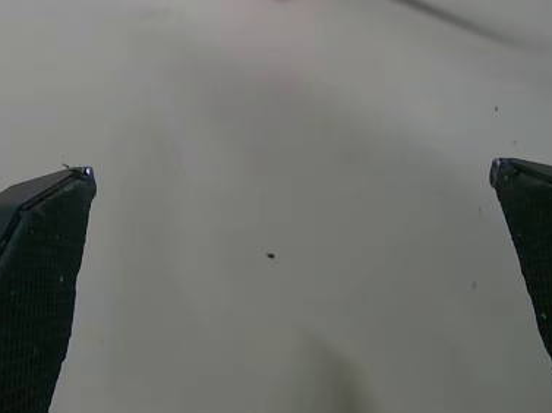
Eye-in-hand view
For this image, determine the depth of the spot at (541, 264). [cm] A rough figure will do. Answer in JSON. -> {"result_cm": 9}
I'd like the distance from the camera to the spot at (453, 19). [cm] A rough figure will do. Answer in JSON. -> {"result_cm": 24}
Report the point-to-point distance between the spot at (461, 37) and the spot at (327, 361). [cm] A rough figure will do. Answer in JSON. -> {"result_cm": 15}
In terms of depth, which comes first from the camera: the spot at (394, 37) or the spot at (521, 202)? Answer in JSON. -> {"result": "spot at (521, 202)"}
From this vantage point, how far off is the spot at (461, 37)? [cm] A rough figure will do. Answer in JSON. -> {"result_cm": 23}
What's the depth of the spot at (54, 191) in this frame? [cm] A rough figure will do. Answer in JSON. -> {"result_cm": 9}
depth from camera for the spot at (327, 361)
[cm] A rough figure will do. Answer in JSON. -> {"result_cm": 15}
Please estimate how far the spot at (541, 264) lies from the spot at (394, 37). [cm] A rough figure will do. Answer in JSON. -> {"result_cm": 16}
